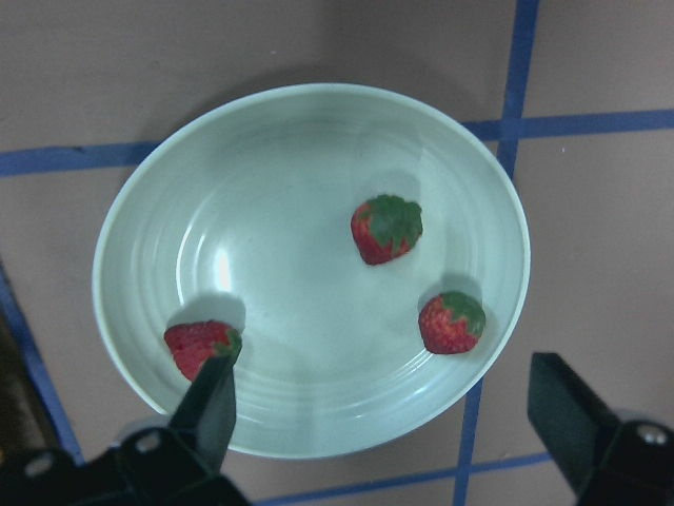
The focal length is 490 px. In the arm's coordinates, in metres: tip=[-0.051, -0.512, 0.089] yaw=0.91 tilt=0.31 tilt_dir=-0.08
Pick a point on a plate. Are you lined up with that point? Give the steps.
Plate: pixel (225, 227)
Where the gripper would land: (340, 250)
Offset right in the picture ≈ -0.053 m
Offset up in the picture ≈ 0.019 m
Picture right, in the arm's axes = (cos(yaw), sin(yaw)) = (cos(0.91), sin(0.91)) = (0.614, 0.790)
Picture up, in the arm's axes = (-sin(yaw), cos(yaw)) = (-0.790, 0.614)
Move = offset right * picture right + offset up * picture up = -0.053 * (0.614, 0.790) + 0.019 * (-0.790, 0.614) = (-0.048, -0.030) m
Goal = tip + move = (-0.051, -0.512) + (-0.048, -0.030) = (-0.099, -0.542) m
Distance to move = sqrt((-0.048)^2 + (-0.030)^2) = 0.057 m
Lined up (within 0.02 m)? 0.057 >= 0.02, so no
